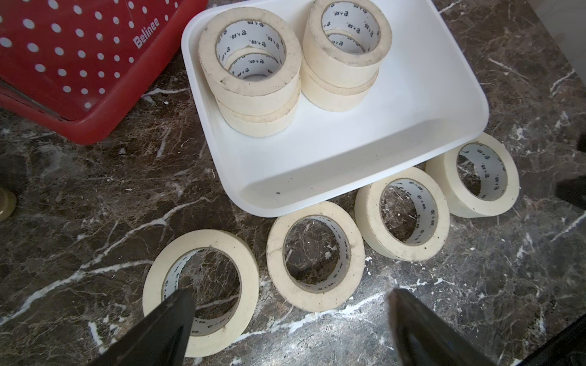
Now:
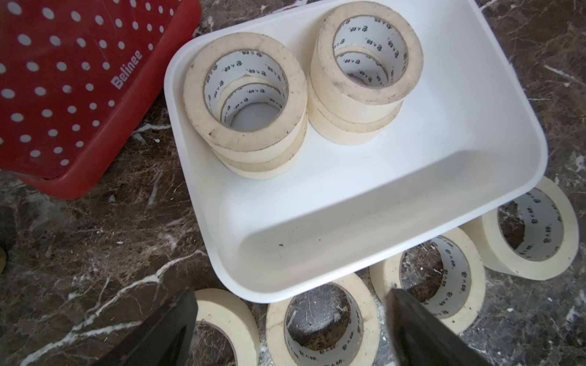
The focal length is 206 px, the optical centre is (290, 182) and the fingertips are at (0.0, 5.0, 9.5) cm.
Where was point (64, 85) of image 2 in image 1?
[98, 33]
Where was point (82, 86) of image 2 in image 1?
[111, 37]
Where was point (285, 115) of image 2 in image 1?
[283, 70]
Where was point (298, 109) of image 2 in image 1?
[294, 66]
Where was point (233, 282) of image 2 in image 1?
[244, 201]
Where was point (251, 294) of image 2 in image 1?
[258, 209]
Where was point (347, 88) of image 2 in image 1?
[333, 52]
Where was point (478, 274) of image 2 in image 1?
[444, 210]
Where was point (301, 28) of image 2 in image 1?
[295, 10]
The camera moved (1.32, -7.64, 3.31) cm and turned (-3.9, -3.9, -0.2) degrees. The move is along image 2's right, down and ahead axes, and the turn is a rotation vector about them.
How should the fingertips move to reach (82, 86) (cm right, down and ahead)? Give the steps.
In image 1: (111, 37)
Lens distortion: small, but non-square pixels can throw off triangulation
Depth by eye ≈ 18.2 cm
Right of the camera ≈ -18.5 cm
Down from the camera ≈ -8.0 cm
From the fingertips = (right, down, depth) - fingertips = (-18.5, -8.0, 18.2) - (0.0, 5.0, 9.5) = (-18.5, -13.0, 8.7) cm
Would the fingertips close on that exact spot? no
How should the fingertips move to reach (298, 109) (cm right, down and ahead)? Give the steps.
In image 1: (294, 66)
Lens distortion: small, but non-square pixels can throw off triangulation
Depth by eye ≈ 19.4 cm
Right of the camera ≈ 0.7 cm
Down from the camera ≈ -6.5 cm
From the fingertips = (right, down, depth) - fingertips = (0.7, -6.5, 19.4) - (0.0, 5.0, 9.5) = (0.7, -11.5, 9.9) cm
Would the fingertips close on that exact spot? no
